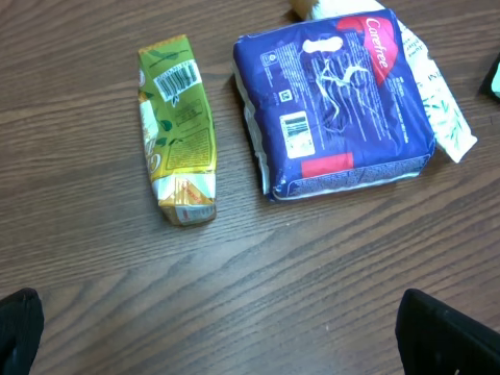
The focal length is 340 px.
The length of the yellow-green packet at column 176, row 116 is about 0.135 meters.
